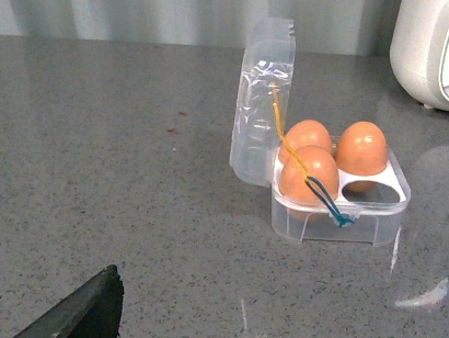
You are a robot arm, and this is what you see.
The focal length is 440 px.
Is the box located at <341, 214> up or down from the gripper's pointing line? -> It's down.
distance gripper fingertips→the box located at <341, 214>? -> It measures 8.1 in.
